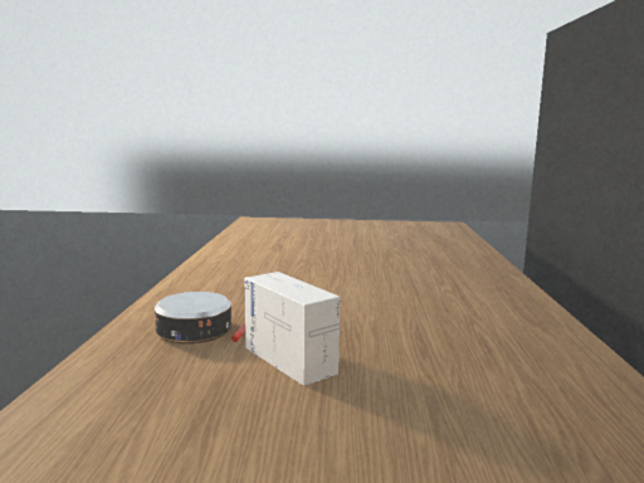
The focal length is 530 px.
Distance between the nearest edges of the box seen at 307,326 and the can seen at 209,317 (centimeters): 4
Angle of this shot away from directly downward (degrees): 78
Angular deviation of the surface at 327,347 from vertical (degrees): 0
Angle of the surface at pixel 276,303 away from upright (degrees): 0
